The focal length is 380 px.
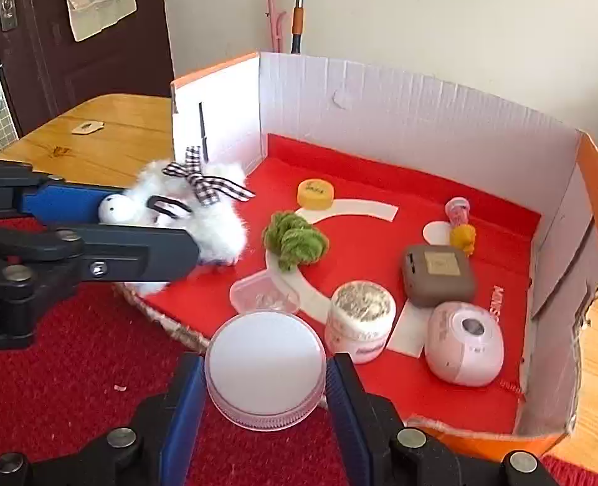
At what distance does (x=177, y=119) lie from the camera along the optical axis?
0.248 m

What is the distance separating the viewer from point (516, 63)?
3.185 feet

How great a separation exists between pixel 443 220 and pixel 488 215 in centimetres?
4.1

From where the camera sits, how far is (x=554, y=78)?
92.9 cm

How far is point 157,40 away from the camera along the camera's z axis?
1.467 meters

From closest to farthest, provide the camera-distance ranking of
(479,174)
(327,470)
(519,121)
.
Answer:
(327,470) → (519,121) → (479,174)

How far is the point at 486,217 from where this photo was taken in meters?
0.294

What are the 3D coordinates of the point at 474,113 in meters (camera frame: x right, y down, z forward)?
(0.134, -0.099, 0.260)

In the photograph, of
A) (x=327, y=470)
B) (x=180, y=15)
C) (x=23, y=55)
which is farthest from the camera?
(x=180, y=15)

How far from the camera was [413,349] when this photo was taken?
20.8cm

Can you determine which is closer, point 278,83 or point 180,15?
point 278,83

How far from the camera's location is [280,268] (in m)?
0.253

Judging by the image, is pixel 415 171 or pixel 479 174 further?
pixel 415 171

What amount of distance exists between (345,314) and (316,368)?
77 millimetres

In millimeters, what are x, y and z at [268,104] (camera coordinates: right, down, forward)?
(-26, -126, 335)

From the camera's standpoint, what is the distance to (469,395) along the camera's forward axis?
0.589 ft

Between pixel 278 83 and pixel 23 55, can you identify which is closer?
pixel 278 83

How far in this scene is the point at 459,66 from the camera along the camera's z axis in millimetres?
1077

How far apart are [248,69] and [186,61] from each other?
1508 mm

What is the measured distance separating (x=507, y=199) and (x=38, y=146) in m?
0.573

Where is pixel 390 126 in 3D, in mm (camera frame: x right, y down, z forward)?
(76, -95, 301)

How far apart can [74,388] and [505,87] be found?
1310mm

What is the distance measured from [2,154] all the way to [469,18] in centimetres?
123.9
